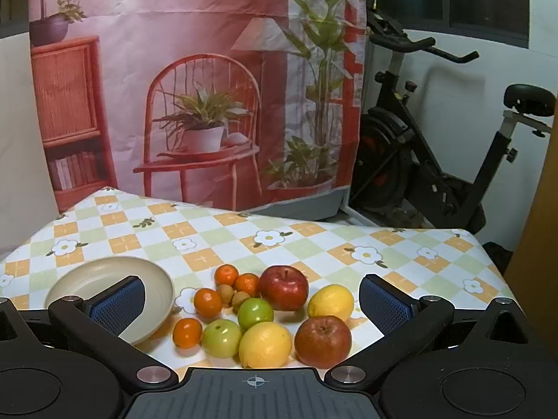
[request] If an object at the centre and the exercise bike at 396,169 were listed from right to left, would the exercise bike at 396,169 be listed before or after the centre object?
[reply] before
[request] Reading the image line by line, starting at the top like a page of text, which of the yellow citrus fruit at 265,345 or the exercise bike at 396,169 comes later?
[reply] the yellow citrus fruit
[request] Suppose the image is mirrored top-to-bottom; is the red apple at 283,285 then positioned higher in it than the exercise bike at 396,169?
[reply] yes
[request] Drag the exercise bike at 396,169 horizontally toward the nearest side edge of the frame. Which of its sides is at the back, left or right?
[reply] left
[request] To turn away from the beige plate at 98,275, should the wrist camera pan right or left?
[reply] right
